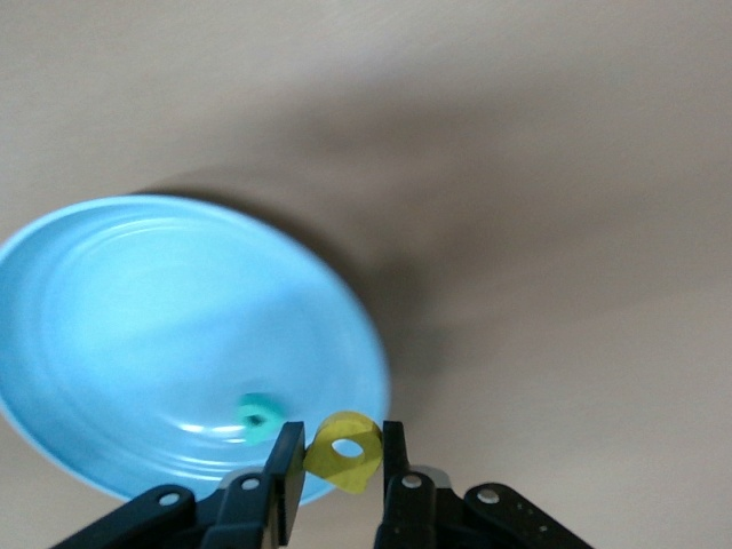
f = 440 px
How far is the blue plate seen at (x=138, y=319) from me, looking through this camera, in cm? Format: JSON
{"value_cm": 22.9}

Is pixel (x=205, y=111) in excess of 24 centimeters from the lens? Format: JSON
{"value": false}

What's the depth to pixel (x=299, y=240), in cm? Format: JSON
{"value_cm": 21.1}

quick q: pixel (x=174, y=193) farther from cam than pixel (x=681, y=514)? Format: JSON
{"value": false}

